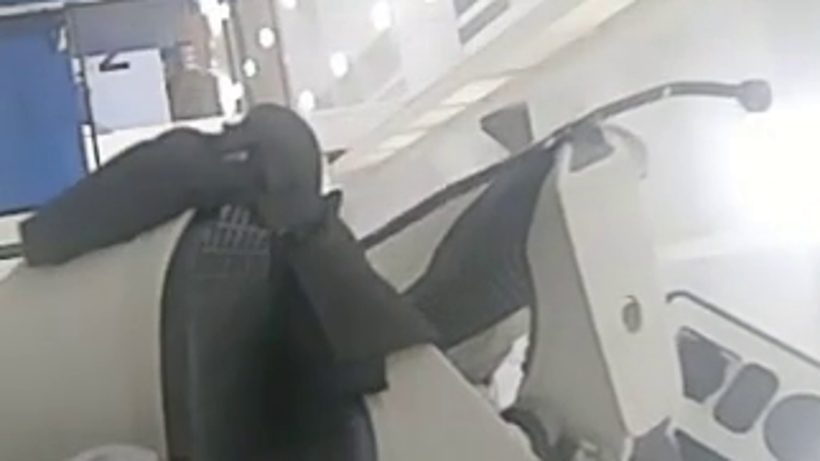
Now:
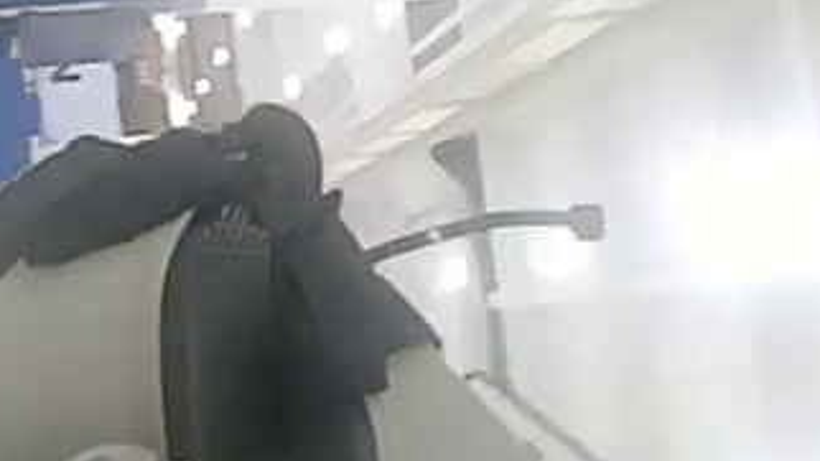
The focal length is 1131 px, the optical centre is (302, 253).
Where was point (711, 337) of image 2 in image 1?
[775, 299]
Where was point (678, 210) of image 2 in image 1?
[737, 170]
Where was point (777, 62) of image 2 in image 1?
out of view
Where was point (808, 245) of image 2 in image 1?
out of view
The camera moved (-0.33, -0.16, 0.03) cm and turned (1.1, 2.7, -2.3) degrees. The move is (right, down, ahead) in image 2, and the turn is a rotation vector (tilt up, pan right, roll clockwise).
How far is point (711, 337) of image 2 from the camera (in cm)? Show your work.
In image 1: (775, 299)
Lens distortion: small
With the camera's turn undone = (775, 299) rotated by (-1.1, -2.7, 2.3) degrees = (711, 337)
Disparity in x = 711 − 711 = 0 px, too small to triangulate
Estimated depth ≈ 482.4 cm
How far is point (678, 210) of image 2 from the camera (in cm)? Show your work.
In image 1: (737, 170)
Lens distortion: small
With the camera's turn undone = (737, 170) rotated by (-1.1, -2.7, 2.3) degrees = (679, 209)
Disparity in x = 679 − 678 = 1 px, too small to triangulate
Estimated depth ≈ 491.1 cm
